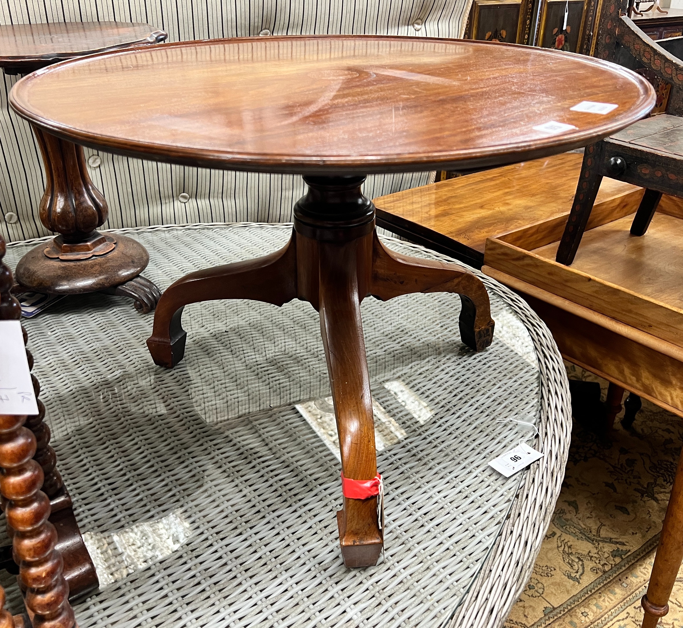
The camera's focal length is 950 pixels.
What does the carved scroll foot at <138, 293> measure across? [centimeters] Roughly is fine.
around 6cm
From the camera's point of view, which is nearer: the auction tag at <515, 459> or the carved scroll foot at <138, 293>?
the auction tag
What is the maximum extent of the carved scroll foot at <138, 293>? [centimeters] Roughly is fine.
around 10cm
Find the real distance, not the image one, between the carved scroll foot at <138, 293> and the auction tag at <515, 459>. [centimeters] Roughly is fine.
around 73cm
